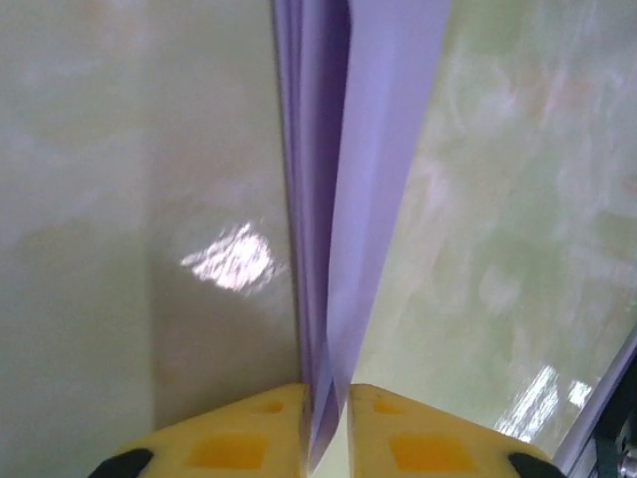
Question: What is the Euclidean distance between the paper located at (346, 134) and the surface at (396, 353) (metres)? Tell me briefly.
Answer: 0.058 meters or so.

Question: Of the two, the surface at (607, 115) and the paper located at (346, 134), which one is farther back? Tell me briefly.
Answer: The surface at (607, 115), I'd say.

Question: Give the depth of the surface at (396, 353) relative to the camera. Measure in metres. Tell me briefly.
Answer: I'd estimate 0.112 meters.

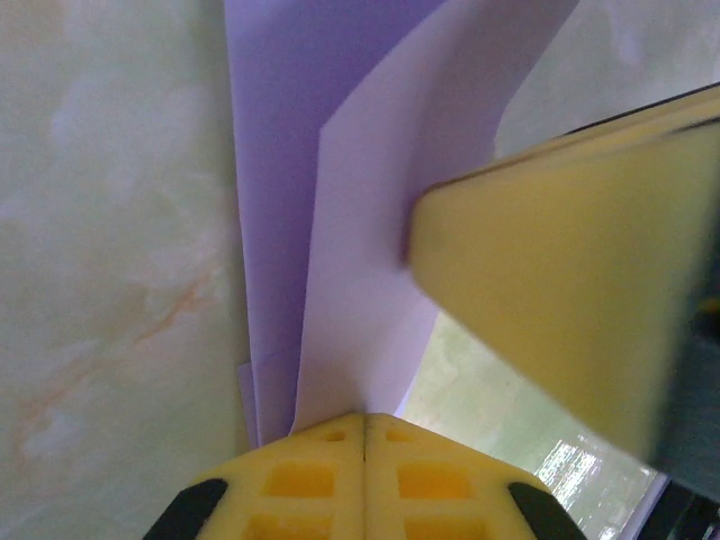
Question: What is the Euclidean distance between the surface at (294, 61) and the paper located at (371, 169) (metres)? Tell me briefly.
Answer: 0.022 meters or so.

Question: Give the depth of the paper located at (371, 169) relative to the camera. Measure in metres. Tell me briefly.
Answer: I'd estimate 0.078 meters.

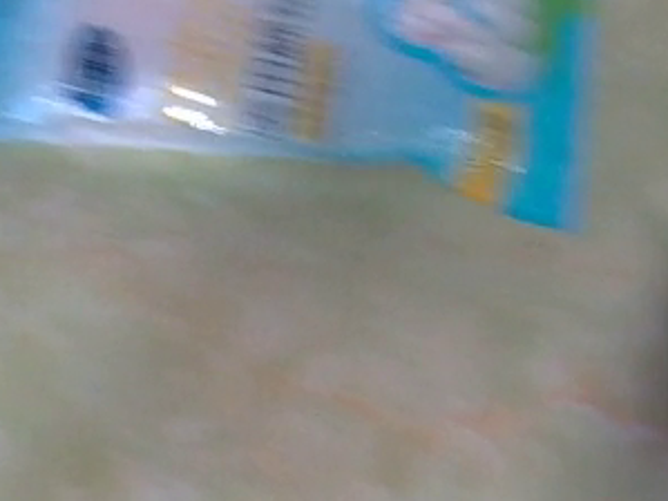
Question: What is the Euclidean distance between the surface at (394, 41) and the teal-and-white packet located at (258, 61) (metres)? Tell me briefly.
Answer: 0.036 meters or so.

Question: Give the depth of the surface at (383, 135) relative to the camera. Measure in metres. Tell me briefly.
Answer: I'd estimate 0.230 meters.

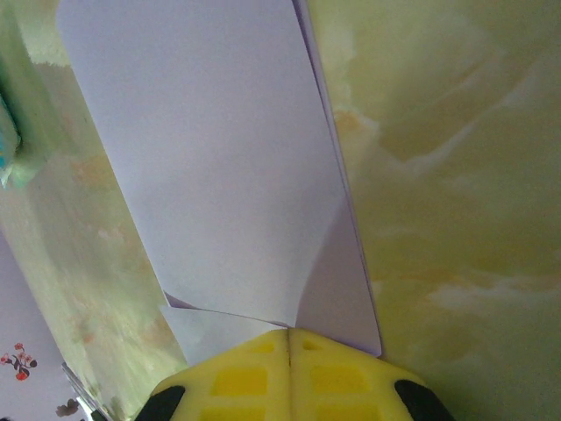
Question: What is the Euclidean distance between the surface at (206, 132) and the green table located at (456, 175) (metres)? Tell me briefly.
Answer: 0.065 meters or so.

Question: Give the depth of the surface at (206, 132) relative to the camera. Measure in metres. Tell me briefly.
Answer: I'd estimate 0.093 meters.

